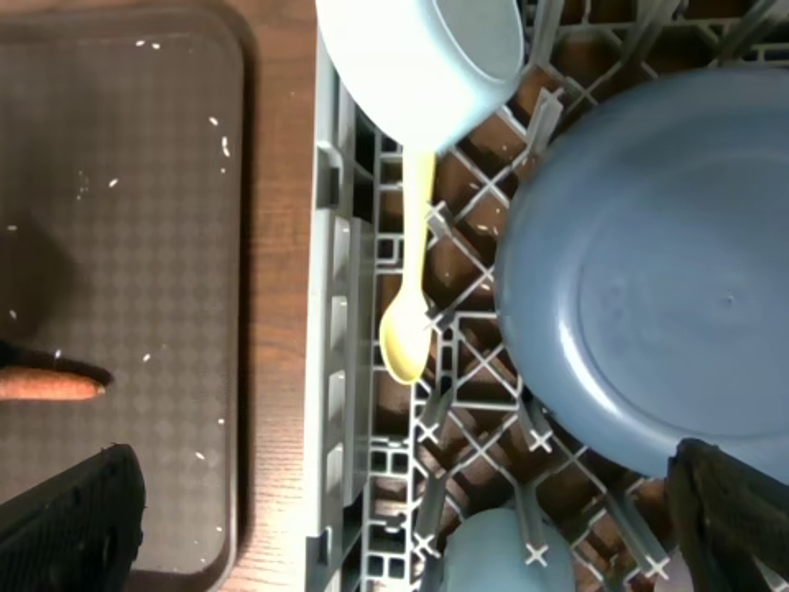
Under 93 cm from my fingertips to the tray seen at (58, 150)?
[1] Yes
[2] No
1
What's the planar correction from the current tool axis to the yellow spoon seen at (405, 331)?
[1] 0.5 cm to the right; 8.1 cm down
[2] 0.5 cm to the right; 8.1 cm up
1
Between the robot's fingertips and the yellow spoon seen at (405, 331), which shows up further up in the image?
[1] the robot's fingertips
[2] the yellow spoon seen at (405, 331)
2
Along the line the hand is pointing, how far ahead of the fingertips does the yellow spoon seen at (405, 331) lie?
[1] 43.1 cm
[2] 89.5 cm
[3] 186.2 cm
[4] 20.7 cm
4
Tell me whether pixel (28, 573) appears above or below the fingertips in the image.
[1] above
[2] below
2
